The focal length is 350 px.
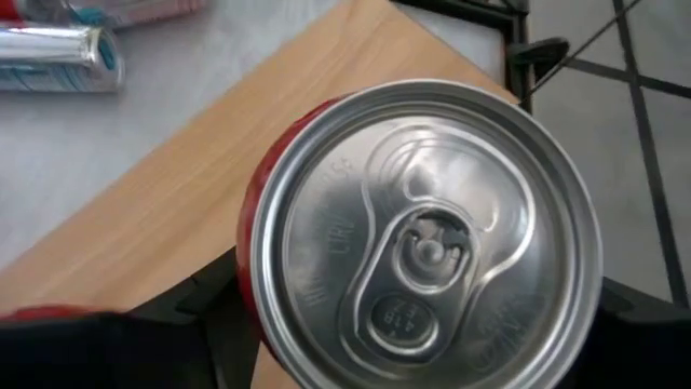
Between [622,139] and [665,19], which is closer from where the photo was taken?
[622,139]

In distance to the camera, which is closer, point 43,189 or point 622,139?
point 43,189

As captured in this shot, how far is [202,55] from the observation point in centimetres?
34.6

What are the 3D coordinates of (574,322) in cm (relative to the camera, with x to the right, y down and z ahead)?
(4.2, 2.3, 6.3)

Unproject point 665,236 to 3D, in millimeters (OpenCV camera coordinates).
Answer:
(1329, 172, 1434)

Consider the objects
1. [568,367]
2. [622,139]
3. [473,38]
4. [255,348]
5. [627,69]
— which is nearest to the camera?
[568,367]

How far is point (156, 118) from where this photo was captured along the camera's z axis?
0.316m

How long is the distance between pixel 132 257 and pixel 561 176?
0.248 meters

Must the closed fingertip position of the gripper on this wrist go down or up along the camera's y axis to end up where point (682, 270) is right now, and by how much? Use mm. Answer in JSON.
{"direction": "down", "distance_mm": 289}

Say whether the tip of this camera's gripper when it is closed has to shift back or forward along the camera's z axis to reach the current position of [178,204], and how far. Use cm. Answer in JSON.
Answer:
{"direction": "forward", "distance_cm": 13.6}

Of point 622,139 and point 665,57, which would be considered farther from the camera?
point 665,57

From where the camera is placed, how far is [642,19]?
1.884 meters

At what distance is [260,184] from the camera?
0.072 meters

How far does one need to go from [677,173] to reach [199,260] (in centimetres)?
207.5

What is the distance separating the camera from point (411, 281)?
0.213 ft

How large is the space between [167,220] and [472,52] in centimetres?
36.7

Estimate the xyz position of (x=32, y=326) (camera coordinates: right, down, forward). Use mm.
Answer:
(-31, 13, 34)

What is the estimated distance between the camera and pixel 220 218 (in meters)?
0.248

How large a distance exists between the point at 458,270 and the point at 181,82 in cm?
34.3

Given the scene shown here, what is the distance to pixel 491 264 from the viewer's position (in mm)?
65

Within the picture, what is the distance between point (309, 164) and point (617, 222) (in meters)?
1.753

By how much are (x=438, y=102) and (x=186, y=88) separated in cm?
32.2

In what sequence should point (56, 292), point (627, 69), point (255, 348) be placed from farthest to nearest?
point (627, 69), point (56, 292), point (255, 348)

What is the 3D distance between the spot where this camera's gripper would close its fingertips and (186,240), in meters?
0.177

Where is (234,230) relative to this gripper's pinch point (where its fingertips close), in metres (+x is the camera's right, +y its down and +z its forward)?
(-0.088, 0.007, 0.139)

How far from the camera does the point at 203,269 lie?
7.7cm

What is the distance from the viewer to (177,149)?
0.839ft
